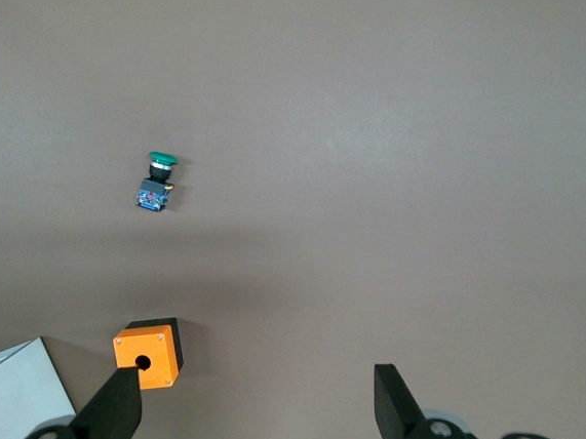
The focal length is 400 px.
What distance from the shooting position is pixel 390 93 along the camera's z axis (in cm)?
55.5

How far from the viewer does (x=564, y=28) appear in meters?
0.548

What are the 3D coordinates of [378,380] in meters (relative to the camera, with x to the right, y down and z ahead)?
(0.031, 0.058, 0.142)

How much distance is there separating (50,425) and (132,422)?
36mm

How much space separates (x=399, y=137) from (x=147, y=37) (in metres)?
0.376

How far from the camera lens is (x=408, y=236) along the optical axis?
0.579m

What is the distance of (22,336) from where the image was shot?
23.16 inches

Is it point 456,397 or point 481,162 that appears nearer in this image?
point 481,162

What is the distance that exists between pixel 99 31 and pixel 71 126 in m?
0.137

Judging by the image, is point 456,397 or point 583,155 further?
point 456,397

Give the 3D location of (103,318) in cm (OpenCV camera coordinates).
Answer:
(-28.7, 15.0, 58.8)

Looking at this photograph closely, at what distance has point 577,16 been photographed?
546 millimetres

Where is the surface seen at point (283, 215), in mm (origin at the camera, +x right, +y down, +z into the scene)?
(-14, -5, 574)

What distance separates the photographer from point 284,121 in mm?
558

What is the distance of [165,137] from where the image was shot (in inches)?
22.00

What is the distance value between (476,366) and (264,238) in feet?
1.242

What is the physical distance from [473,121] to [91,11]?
54.9 cm

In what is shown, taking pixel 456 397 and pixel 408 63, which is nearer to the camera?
pixel 408 63

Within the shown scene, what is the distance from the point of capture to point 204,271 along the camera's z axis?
582 mm

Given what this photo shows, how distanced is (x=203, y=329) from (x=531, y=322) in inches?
19.37

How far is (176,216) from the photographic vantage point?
0.572 meters
